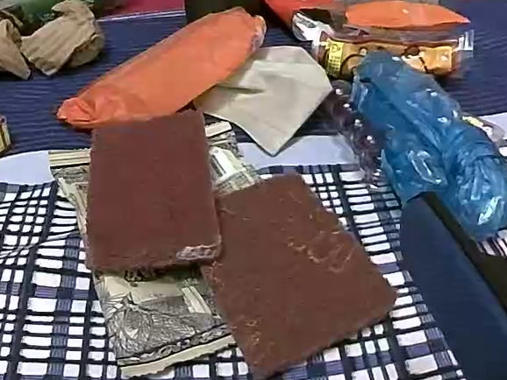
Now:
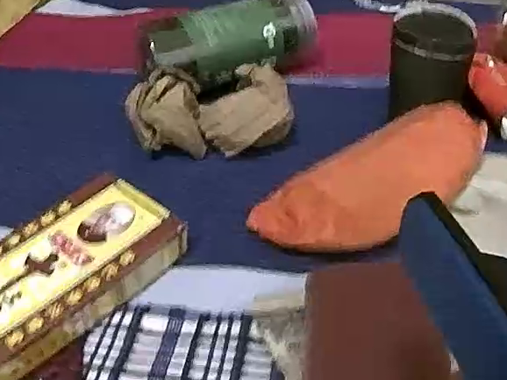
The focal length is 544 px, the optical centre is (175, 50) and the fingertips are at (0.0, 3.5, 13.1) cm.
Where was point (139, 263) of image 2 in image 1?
out of view
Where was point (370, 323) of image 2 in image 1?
[140, 160]
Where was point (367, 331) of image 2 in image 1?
[137, 166]
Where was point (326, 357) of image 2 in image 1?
[103, 188]
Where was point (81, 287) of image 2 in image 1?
out of view
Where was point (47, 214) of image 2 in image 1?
out of view
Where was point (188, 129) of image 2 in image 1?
[11, 54]
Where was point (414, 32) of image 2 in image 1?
out of view
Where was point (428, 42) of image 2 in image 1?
out of view
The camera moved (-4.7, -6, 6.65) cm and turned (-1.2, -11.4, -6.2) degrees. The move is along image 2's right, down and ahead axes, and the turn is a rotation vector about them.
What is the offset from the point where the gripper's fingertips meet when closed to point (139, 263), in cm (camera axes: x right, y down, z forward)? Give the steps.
In image 1: out of view, so can't triangulate
Depth ≈ 23.7 cm
Right of the camera ≈ -1.7 cm
Down from the camera ≈ 9.9 cm
Offset = (right, down, depth) − fingertips = (-1.7, 9.9, 23.7) − (0.0, 3.5, 13.1) = (-1.7, 6.4, 10.6) cm
Would closing now pinch that exact spot? no
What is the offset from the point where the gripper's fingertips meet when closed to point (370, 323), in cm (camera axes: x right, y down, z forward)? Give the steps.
In image 1: (140, 160)
Lens distortion: too large to triangulate
Depth ≈ 18.1 cm
Right of the camera ≈ 7.5 cm
Down from the camera ≈ 10.6 cm
Offset = (right, down, depth) − fingertips = (7.5, 10.6, 18.1) − (0.0, 3.5, 13.1) = (7.5, 7.1, 5.0) cm
Would closing now pinch that exact spot? no
